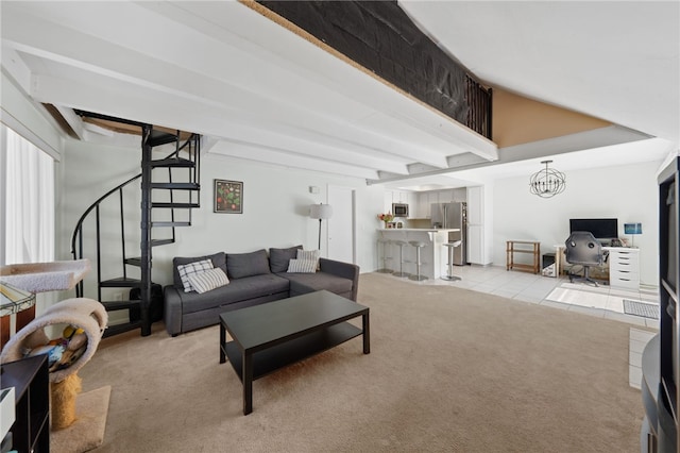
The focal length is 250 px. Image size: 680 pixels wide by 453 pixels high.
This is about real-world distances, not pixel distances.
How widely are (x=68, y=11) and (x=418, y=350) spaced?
3236mm

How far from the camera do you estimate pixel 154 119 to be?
7.54 ft

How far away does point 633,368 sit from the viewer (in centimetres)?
213

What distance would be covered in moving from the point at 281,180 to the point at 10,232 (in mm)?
3292

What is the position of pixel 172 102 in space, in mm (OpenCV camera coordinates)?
(-1484, -1098, 2238)

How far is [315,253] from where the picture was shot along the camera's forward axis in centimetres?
441

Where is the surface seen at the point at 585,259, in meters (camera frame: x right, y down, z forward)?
(4.72, 0.64, 4.84)

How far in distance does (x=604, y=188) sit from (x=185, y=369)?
25.6 feet

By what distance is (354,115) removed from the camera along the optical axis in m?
2.29

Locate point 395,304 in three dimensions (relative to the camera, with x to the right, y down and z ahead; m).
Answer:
(0.84, 1.18, 3.82)

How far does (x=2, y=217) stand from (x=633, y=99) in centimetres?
460

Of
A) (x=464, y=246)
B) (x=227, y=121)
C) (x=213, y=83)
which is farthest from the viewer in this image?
(x=464, y=246)

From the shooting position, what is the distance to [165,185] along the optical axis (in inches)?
113

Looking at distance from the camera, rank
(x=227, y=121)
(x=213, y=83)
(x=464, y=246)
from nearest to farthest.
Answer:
(x=213, y=83) < (x=227, y=121) < (x=464, y=246)

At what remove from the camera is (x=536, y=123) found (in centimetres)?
322

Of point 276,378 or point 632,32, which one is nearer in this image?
point 632,32

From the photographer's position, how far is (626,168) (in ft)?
16.4

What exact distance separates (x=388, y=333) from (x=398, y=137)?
229 cm

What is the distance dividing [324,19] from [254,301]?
10.2 ft

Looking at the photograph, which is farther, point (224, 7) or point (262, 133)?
point (262, 133)

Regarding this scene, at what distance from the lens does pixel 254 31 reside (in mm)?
1182

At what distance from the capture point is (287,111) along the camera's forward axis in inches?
90.6

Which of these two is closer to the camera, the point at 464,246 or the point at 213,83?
the point at 213,83
